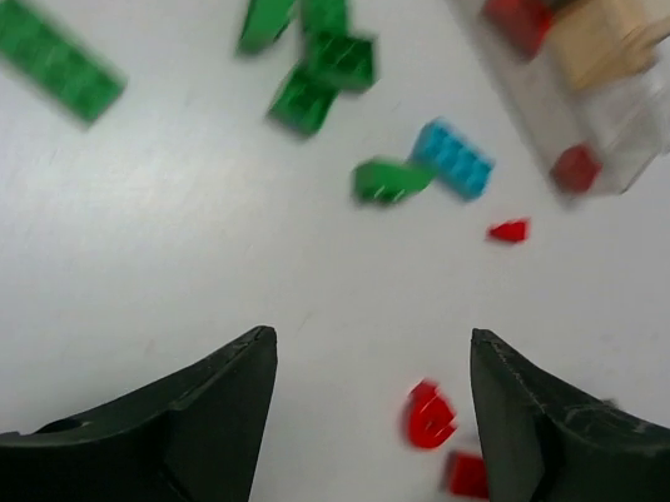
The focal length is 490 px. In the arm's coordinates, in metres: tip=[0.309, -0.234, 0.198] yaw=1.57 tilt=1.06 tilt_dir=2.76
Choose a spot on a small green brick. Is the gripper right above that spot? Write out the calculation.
Small green brick: at (302, 104)
Going straight down, the gripper lands at: (218, 324)
Error right in the picture ≈ 0.043 m
Error up in the picture ≈ 0.141 m
Picture right, in the arm's axes = (cos(yaw), sin(yaw)) = (cos(1.57), sin(1.57)) = (0.001, 1.000)
Picture up, in the arm's axes = (-sin(yaw), cos(yaw)) = (-1.000, 0.001)
Move = error right * picture right + error up * picture up = 0.043 * (0.001, 1.000) + 0.141 * (-1.000, 0.001) = (-0.141, 0.043) m
New position = tip + move = (0.309, -0.234) + (-0.141, 0.043) = (0.168, -0.191) m
Distance to move = sqrt((-0.141)^2 + 0.043^2) = 0.147 m
Lined up (within 0.02 m)? 0.147 >= 0.02, so no
